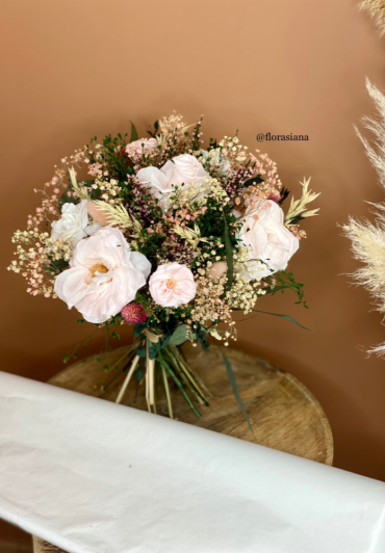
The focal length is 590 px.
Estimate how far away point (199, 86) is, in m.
0.694
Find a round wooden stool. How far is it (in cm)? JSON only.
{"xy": [256, 389], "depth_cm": 74.3}
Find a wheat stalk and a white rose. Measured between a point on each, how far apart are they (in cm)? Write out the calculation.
Wheat stalk: pixel (302, 205), depth ≈ 60.4 cm
White rose: pixel (102, 275), depth ≈ 55.3 cm
Difference across the image ≈ 21.1 cm
Depth difference = 60.4 - 55.3 = 5.1 cm
Distance = √(difference across the image² + depth difference²) = √(21.1² + 5.1²) = 21.7 cm
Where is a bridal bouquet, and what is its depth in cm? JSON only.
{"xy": [163, 243], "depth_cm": 57.8}
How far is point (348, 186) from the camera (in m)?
0.684
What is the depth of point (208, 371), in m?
0.780
